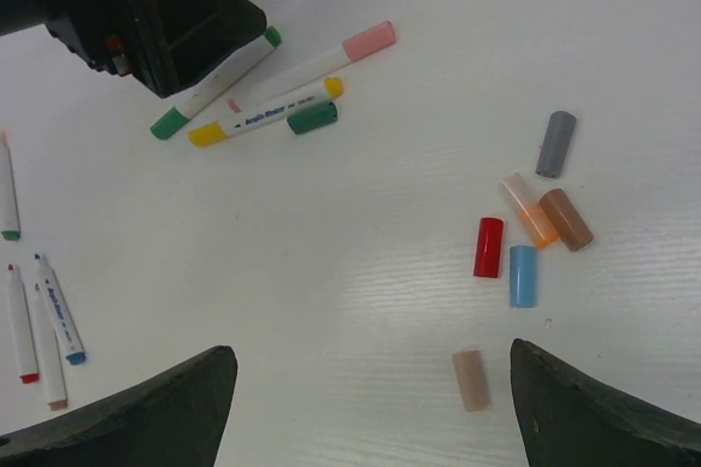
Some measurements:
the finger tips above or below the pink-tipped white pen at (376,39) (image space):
below
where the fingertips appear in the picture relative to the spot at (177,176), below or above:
below
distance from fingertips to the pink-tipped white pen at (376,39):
21 centimetres
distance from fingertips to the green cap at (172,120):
29 centimetres
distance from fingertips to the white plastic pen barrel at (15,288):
44 centimetres
